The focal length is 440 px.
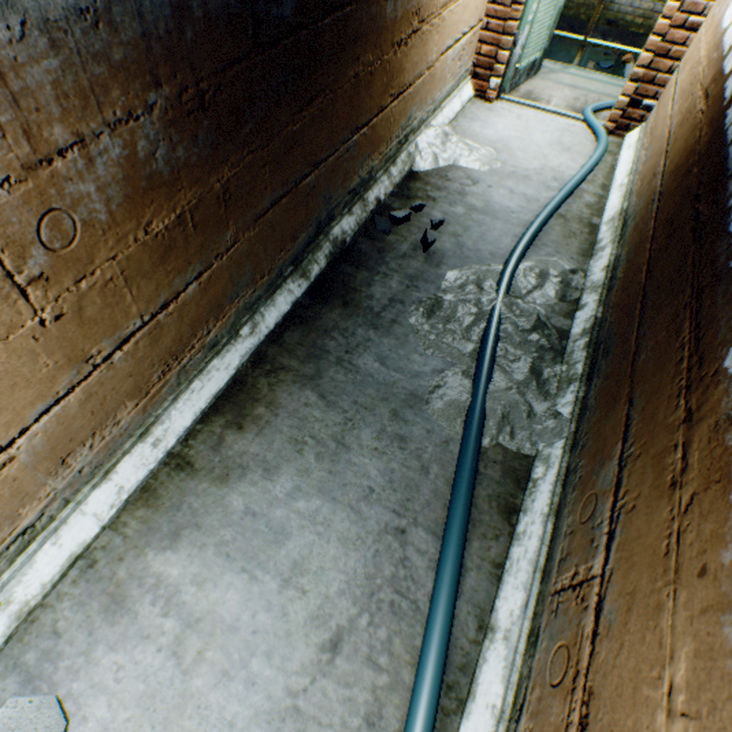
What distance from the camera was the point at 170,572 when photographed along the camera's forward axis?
5.45ft

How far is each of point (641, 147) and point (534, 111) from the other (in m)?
1.22

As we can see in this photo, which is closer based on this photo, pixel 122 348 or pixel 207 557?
pixel 122 348

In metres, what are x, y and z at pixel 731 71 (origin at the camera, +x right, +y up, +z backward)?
(1.76, 1.42, -2.25)

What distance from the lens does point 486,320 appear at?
259 centimetres

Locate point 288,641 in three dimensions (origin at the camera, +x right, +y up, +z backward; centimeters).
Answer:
(-29, -101, -157)

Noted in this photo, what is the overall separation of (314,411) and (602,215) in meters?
2.80

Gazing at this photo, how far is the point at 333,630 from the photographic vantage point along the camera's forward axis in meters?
1.60

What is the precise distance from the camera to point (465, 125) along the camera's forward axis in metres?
4.26

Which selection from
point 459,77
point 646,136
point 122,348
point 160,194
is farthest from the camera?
point 459,77

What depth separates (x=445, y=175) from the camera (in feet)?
12.0

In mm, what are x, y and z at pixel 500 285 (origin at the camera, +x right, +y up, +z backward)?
(820, 494, -2761)

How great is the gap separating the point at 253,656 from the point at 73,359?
3.96 feet

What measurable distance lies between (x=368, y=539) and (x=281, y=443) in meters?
0.59

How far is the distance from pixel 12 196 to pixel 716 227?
83.1 inches

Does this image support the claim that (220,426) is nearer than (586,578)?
No

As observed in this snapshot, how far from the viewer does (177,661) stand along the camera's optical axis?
149 cm

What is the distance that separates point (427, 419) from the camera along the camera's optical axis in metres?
2.22

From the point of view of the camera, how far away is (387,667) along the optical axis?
155 cm

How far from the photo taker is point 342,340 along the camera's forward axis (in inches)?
97.8

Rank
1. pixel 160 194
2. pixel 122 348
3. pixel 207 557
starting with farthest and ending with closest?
pixel 207 557 > pixel 122 348 > pixel 160 194

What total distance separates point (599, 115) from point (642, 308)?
12.4 ft

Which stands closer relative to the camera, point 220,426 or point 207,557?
point 207,557
